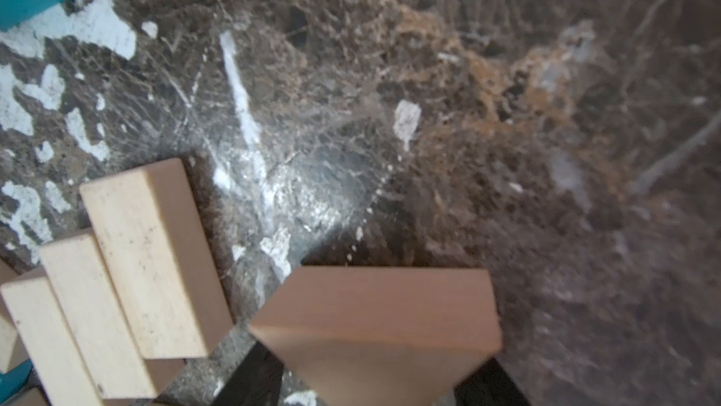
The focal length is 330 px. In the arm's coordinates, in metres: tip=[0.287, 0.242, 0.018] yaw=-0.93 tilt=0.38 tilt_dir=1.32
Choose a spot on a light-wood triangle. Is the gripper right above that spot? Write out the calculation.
Light-wood triangle: at (381, 323)
Where the gripper would land: (367, 348)
Gap right in the picture ≈ 0.008 m
Gap up in the picture ≈ 0.020 m
Picture right, in the arm's axes = (cos(yaw), sin(yaw)) = (cos(-0.93), sin(-0.93)) = (0.598, -0.802)
Picture up, in the arm's axes = (-sin(yaw), cos(yaw)) = (0.802, 0.598)
Move = gap right × picture right + gap up × picture up = 0.008 × (0.598, -0.802) + 0.020 × (0.802, 0.598) = (0.021, 0.006) m
Goal = tip + move = (0.287, 0.242) + (0.021, 0.006) = (0.308, 0.248) m
Length of the move = √(0.021² + 0.006²) = 0.022 m
Lined up (within 0.02 m)? 0.022 ≥ 0.02, so no
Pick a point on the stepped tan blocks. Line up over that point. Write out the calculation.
Stepped tan blocks: at (149, 257)
Where the gripper would land: (367, 348)
Gap right in the picture ≈ -0.069 m
Gap up in the picture ≈ 0.020 m
Picture right, in the arm's axes = (cos(yaw), sin(yaw)) = (cos(-0.93), sin(-0.93)) = (0.598, -0.802)
Picture up, in the arm's axes = (-sin(yaw), cos(yaw)) = (0.802, 0.598)
Move = gap right × picture right + gap up × picture up = -0.069 × (0.598, -0.802) + 0.020 × (0.802, 0.598) = (-0.025, 0.067) m
Goal = tip + move = (0.287, 0.242) + (-0.025, 0.067) = (0.262, 0.309) m
Length of the move = √((-0.025)² + 0.067²) = 0.072 m
Lined up before the move (within 0.02 m)? 0.072 ≥ 0.02, so no
